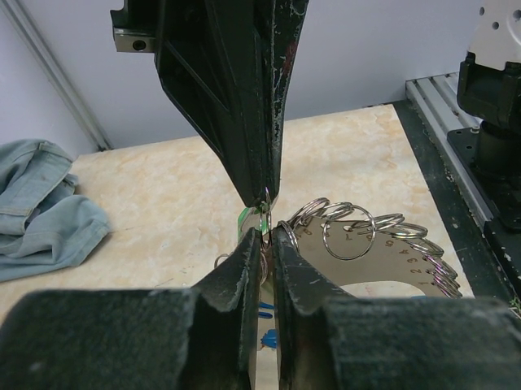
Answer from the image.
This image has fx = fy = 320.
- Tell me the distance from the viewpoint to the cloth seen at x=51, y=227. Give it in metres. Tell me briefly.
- 0.449 m or so.
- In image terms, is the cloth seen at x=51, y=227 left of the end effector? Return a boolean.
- True
